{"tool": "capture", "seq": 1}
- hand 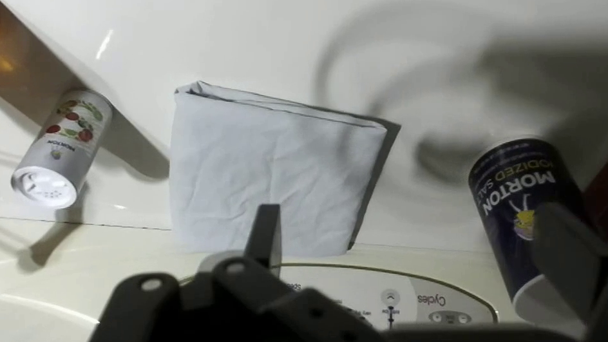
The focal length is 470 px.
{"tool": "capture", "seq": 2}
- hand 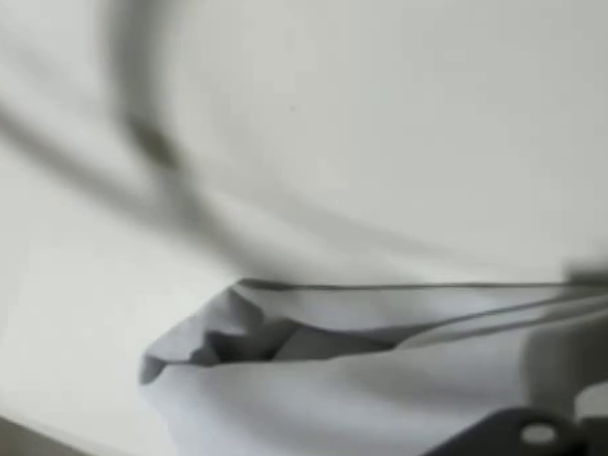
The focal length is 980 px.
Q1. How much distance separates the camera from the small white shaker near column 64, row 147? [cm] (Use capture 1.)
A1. Around 32.7 cm.

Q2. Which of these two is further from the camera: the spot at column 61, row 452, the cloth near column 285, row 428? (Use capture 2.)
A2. The spot at column 61, row 452.

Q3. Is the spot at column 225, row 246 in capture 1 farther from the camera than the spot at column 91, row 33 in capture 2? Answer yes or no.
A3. Yes.

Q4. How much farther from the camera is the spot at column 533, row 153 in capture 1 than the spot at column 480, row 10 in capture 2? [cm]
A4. 26.7 cm.

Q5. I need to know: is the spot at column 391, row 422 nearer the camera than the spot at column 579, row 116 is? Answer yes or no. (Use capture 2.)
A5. No.

